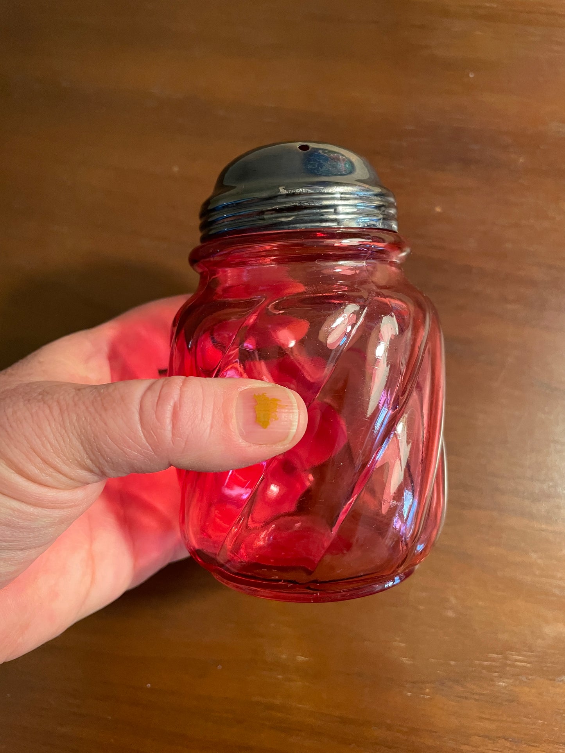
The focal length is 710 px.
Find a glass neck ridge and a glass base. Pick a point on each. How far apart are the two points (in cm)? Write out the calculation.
Glass neck ridge: pixel (300, 246), depth ≈ 17.3 cm
Glass base: pixel (310, 589), depth ≈ 17.7 cm
Gap in the image plane ≈ 8.5 cm
Depth gap = 17.7 - 17.3 = 0.4 cm
Straight-line distance = √(gap in the image plane² + depth gap²) = √(8.5² + 0.4²) = 8.5 cm
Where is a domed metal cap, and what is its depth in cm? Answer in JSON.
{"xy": [297, 191], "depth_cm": 16.8}
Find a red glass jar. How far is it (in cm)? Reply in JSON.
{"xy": [350, 403], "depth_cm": 17.1}
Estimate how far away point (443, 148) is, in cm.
23.1
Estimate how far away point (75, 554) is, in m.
0.205
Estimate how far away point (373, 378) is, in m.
0.171
